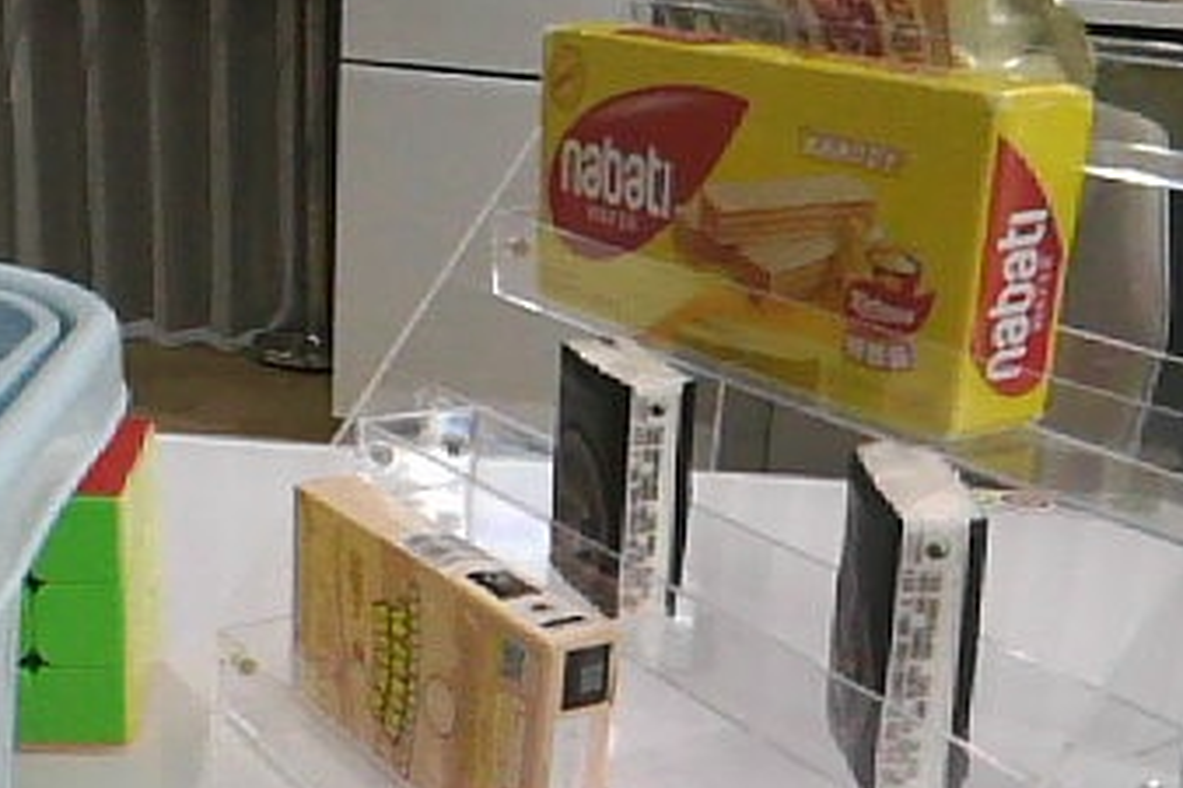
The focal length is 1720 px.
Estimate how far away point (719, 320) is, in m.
0.524
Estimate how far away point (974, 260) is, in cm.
44.0
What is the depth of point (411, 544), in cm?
53.1
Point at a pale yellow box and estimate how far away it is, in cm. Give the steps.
Position in the image: (831, 222)
Edge pixels: (780, 385), (822, 54)
Size in pixels = sqrt((822 - 780)**2 + (385 - 54)**2) = 334 px
True size ~ 9.2 cm
Depth = focal length * true size / size in pixels = 1720 * 9.2 / 334 = 47.4 cm
